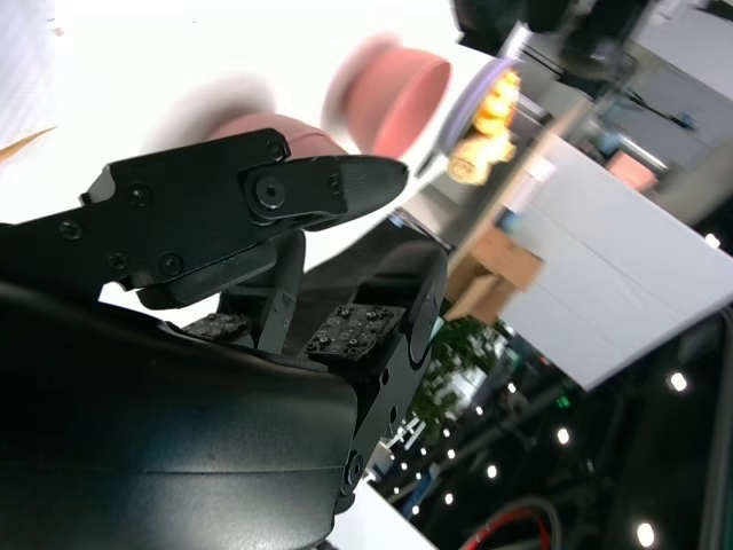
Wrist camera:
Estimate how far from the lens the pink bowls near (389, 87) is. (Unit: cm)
39.2 centimetres
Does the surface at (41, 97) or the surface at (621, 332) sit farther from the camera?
The surface at (621, 332)
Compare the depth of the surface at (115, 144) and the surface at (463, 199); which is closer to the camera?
The surface at (115, 144)
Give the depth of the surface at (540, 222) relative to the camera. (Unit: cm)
168.4 centimetres
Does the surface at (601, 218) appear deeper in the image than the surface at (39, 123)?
Yes
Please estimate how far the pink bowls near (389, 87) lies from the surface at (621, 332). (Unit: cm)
160.8 centimetres
